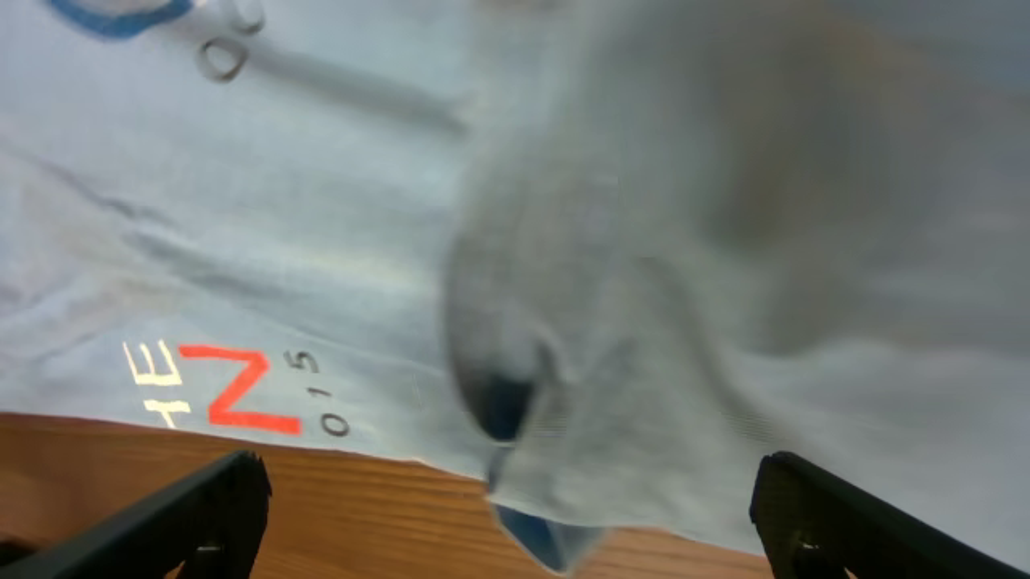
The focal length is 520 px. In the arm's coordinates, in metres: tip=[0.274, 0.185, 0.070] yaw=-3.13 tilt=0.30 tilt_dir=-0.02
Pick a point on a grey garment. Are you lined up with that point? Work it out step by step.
Grey garment: at (742, 280)
Spot straight below the gripper: (583, 308)
Error right in the image: about 0.044 m
Error up in the image: about 0.012 m
Image right, in the arm's axes = (cos(yaw), sin(yaw)) = (cos(-3.13), sin(-3.13)) = (-1.000, -0.012)
Image up, in the arm's axes = (-sin(yaw), cos(yaw)) = (0.012, -1.000)
Move = error right * image right + error up * image up = 0.044 * (-1.000, -0.012) + 0.012 * (0.012, -1.000) = (-0.044, -0.013) m
New position = tip + move = (0.274, 0.185) + (-0.044, -0.013) = (0.230, 0.172) m
Length of the move = sqrt((-0.044)^2 + (-0.013)^2) = 0.046 m
Lined up (within 0.02 m)? 0.046 >= 0.02, so no
